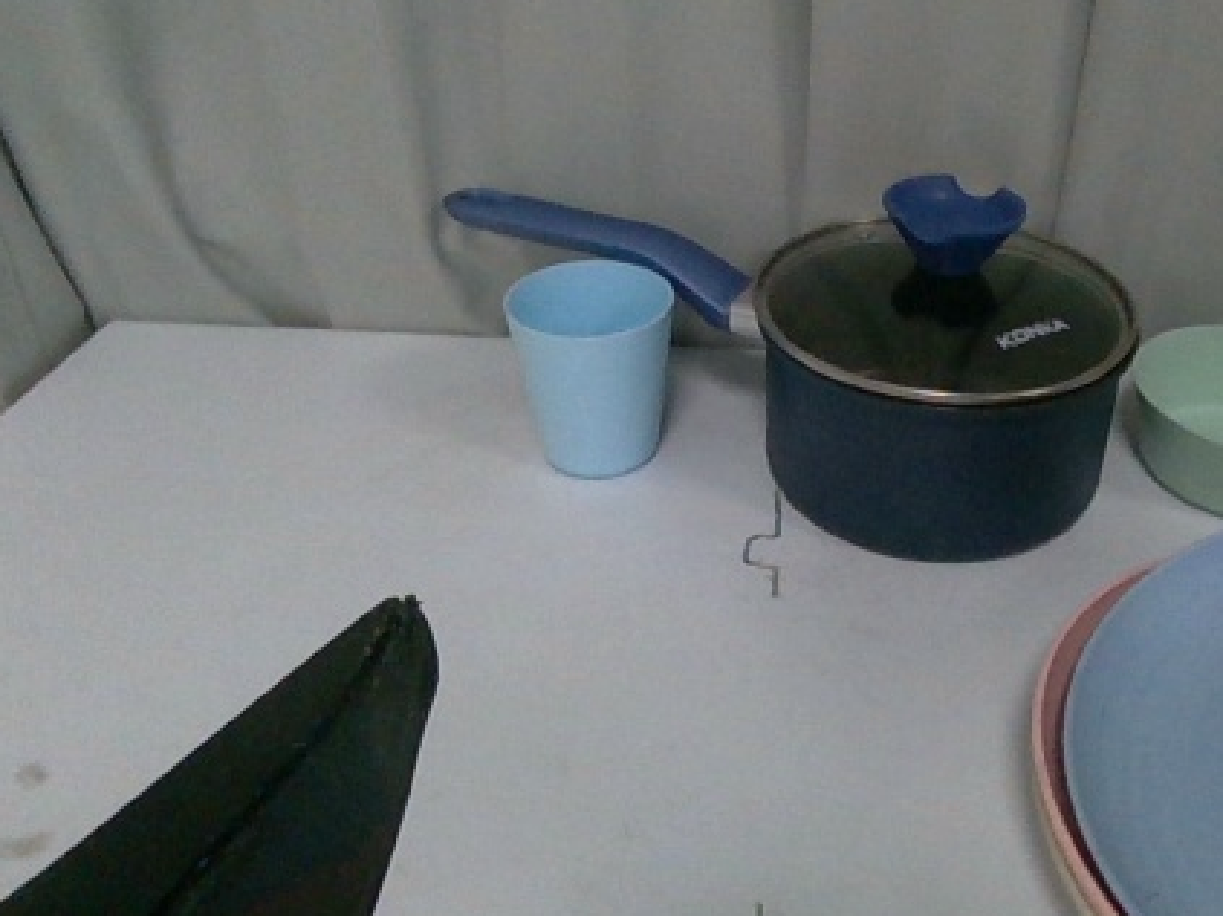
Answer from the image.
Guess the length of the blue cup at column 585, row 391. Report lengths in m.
0.102 m
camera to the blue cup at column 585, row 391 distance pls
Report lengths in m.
0.515 m
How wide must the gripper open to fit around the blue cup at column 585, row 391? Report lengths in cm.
6.5 cm
